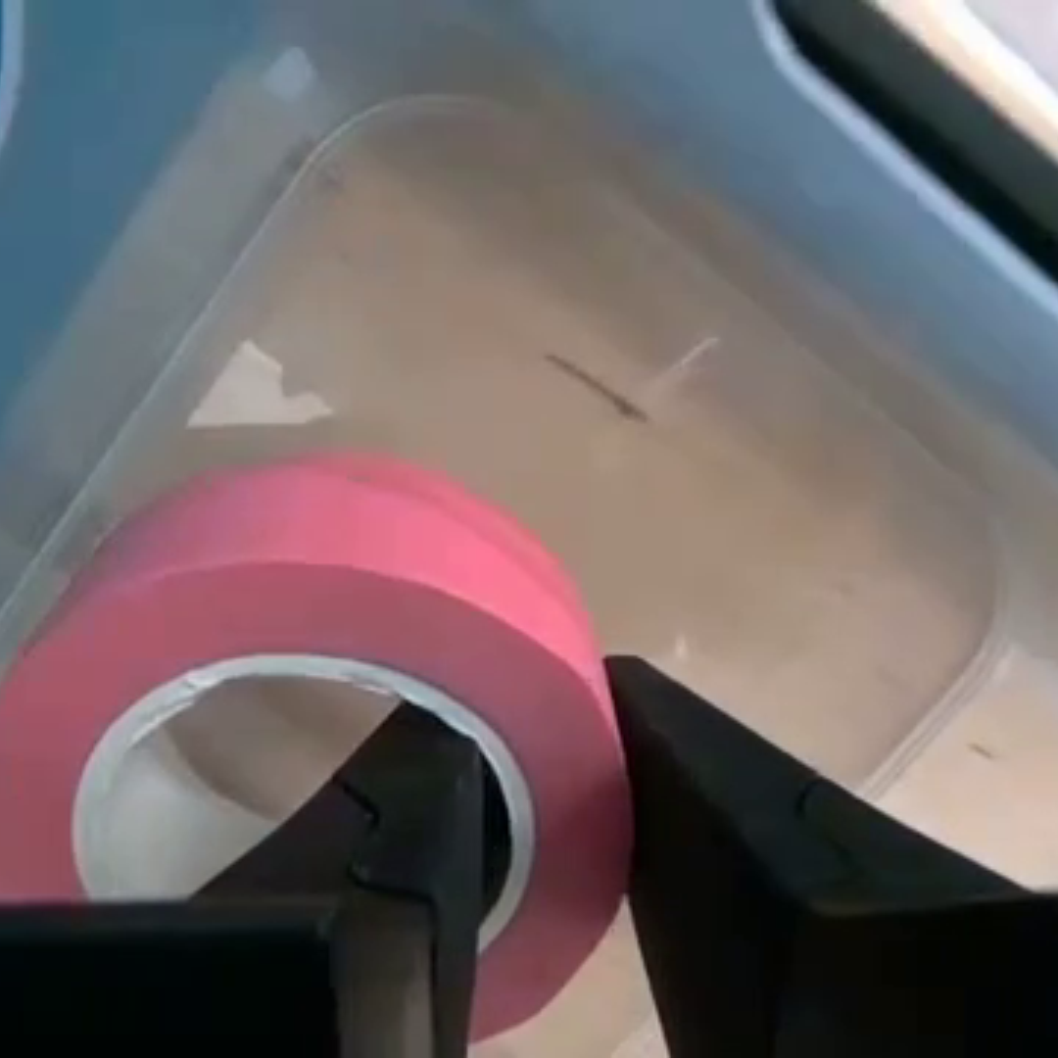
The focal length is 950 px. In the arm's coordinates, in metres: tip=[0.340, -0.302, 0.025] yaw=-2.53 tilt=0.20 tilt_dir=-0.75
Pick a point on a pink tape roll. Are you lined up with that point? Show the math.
Pink tape roll: at (333, 559)
Where the gripper would land: (556, 690)
Offset right in the image: about -0.021 m
Offset up in the image: about 0.020 m
Image right, in the arm's axes = (cos(yaw), sin(yaw)) = (cos(-2.53), sin(-2.53)) = (-0.819, -0.574)
Image up, in the arm's axes = (-sin(yaw), cos(yaw)) = (0.574, -0.819)
Move = offset right * image right + offset up * image up = -0.021 * (-0.819, -0.574) + 0.020 * (0.574, -0.819) = (0.029, -0.004) m
Target = tip + move = (0.340, -0.302) + (0.029, -0.004) = (0.369, -0.306) m
Distance to move = sqrt(0.029^2 + (-0.004)^2) = 0.029 m
Lined up (within 0.02 m)? 0.029 >= 0.02, so no
